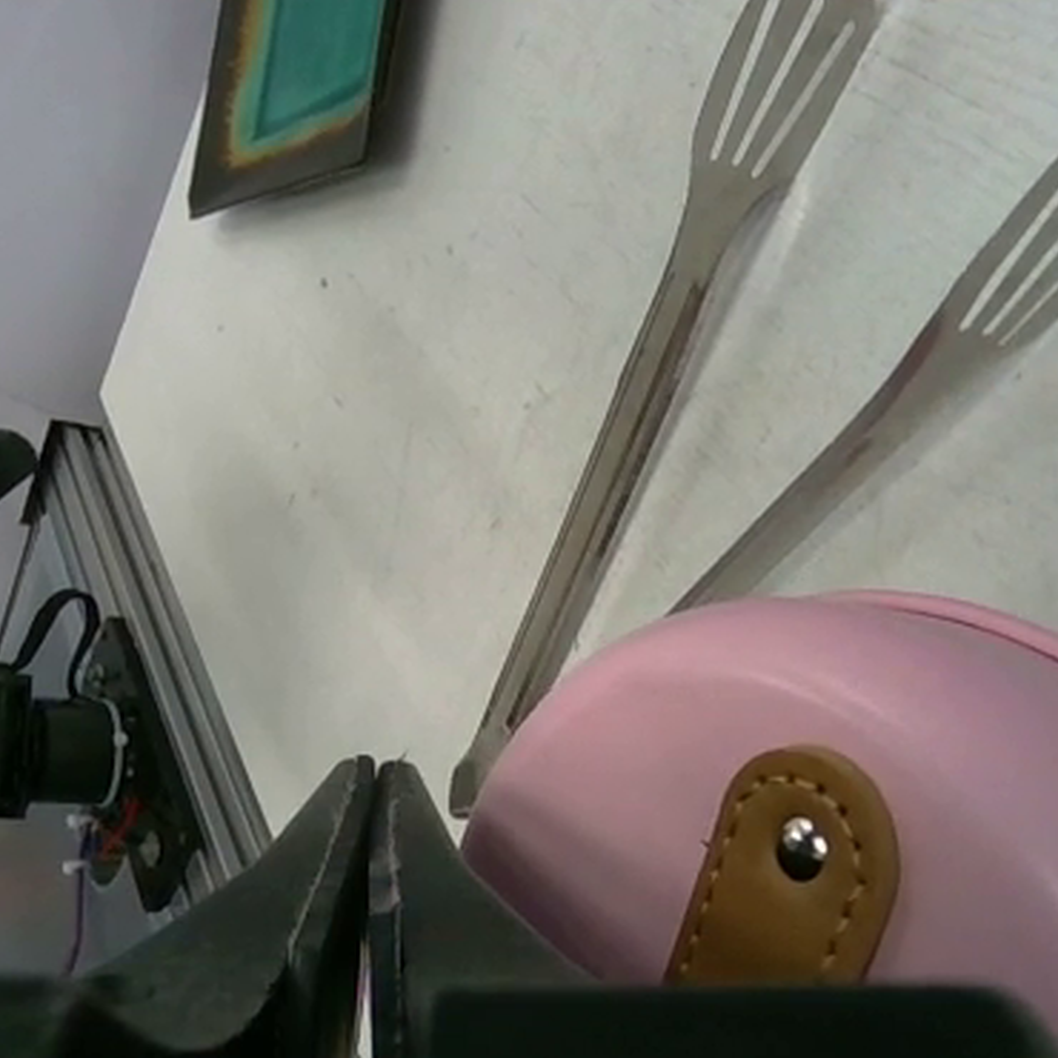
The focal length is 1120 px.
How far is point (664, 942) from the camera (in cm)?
10.8
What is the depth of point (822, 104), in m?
0.31
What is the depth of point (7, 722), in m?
0.60
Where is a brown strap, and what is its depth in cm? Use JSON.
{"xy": [782, 913], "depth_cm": 9.7}
